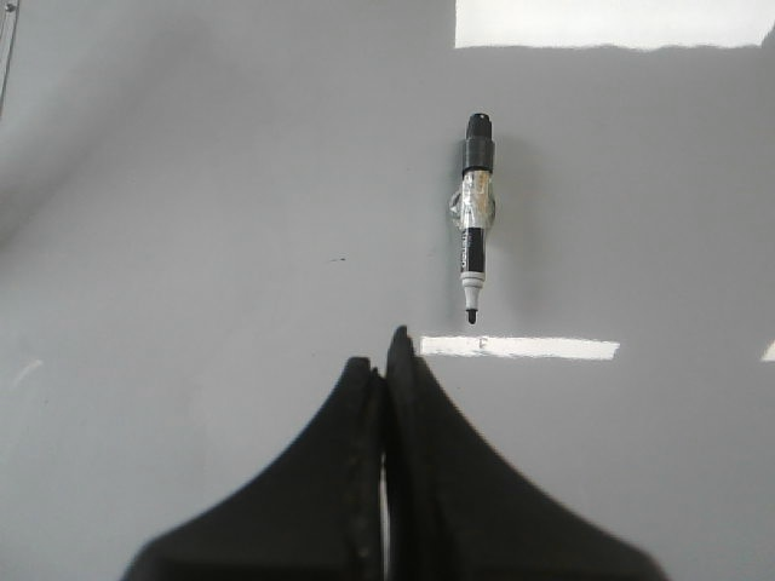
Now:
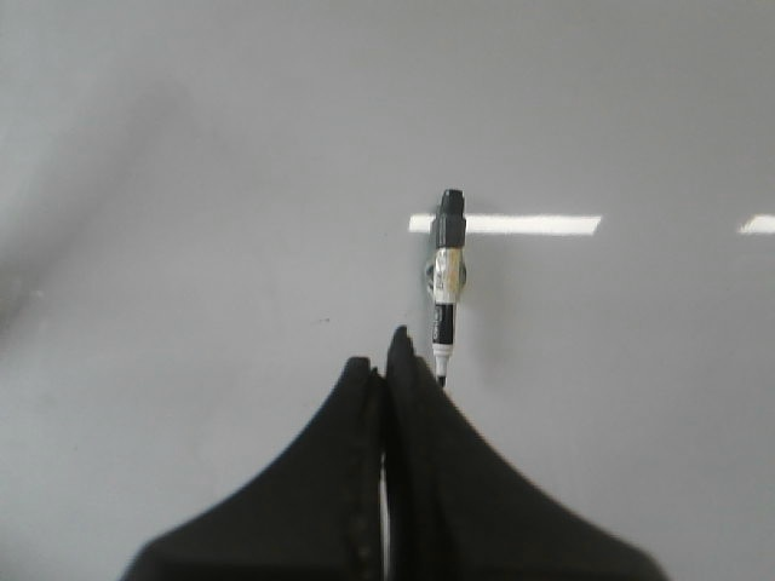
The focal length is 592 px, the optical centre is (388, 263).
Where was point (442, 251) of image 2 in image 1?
[470, 173]
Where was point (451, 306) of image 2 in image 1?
[480, 232]
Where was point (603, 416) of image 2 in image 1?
[662, 374]
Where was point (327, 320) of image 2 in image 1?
[343, 259]
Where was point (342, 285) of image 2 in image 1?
[359, 222]
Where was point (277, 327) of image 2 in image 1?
[288, 266]
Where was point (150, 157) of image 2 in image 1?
[165, 91]
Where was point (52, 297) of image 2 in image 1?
[45, 228]
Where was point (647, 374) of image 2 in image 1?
[707, 324]
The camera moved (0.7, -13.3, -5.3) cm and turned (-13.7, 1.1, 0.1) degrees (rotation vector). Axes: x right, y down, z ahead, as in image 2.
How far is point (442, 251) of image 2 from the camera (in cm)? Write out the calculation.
In image 1: (470, 173)
Lens distortion: small
Without the rotation = (470, 173) rotated by (13.7, -1.1, -0.1) degrees = (463, 20)
Parallax in y = 20 - 251 = -231 px
Pixels from centre = 20 - 263 = -243 px
Depth = (focal length · move down - pixels from centre · move ahead) / parallax = (592 · (-13.3) - (-243) · (-5.3)) / (-231) = (-7873.6 - 1287.9) / (-231) = -9161.5 / (-231) = 39.7 cm
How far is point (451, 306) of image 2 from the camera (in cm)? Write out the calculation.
In image 1: (480, 232)
Lens distortion: small
Without the rotation = (480, 232) rotated by (13.7, -1.1, -0.1) degrees = (472, 86)
Parallax in y = 86 - 306 = -220 px
Pixels from centre = 86 - 263 = -177 px
Depth = (focal length · move down - pixels from centre · move ahead) / parallax = (592 · (-13.3) - (-177) · (-5.3)) / (-220) = (-7873.6 - 938.1) / (-220) = -8811.7 / (-220) = 40.1 cm
